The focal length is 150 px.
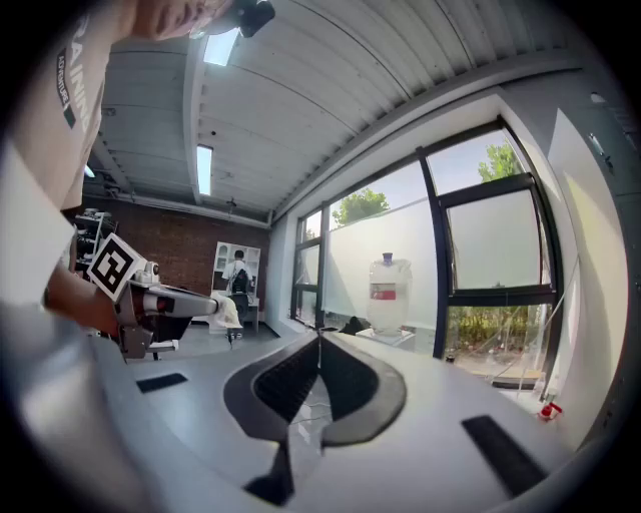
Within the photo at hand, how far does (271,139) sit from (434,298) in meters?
2.599

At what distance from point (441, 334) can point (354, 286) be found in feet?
3.720

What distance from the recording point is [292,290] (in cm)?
308.7

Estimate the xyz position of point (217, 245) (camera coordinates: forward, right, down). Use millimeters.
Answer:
(2987, -2337, -272)

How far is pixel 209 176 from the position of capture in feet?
5.848

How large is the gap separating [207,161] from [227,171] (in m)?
0.762

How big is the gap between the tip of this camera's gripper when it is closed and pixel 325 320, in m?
2.341

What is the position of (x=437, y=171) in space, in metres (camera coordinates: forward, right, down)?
(1.185, 1.157, -0.871)

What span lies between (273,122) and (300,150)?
55.3 centimetres

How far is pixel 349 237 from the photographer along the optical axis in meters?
2.120

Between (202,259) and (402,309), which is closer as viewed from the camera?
(402,309)

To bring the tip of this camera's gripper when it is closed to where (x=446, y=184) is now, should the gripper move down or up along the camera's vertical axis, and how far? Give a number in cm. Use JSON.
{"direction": "up", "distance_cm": 74.9}

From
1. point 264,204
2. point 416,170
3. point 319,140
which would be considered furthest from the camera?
point 264,204

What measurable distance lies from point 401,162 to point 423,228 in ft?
2.896

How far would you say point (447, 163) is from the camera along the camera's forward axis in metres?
1.101

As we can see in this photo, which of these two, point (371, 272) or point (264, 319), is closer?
point (371, 272)

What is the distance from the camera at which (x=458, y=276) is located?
3.260 feet

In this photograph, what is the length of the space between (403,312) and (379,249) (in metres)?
0.982

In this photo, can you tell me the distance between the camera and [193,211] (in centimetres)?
276.9

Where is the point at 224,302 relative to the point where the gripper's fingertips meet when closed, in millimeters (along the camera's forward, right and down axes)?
(112, -153, 19)

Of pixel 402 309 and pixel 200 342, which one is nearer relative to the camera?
pixel 402 309

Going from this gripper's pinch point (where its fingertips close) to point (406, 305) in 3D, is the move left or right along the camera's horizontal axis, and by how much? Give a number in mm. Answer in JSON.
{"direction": "right", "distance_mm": 523}

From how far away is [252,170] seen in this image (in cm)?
223.8

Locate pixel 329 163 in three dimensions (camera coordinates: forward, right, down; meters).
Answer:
(1.968, 0.096, -1.358)

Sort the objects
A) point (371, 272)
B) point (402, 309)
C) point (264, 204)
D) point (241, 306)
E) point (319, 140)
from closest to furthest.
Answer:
point (402, 309) < point (371, 272) < point (319, 140) < point (241, 306) < point (264, 204)

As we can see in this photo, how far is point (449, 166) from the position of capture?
42.77 inches

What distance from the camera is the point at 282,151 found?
187.4cm
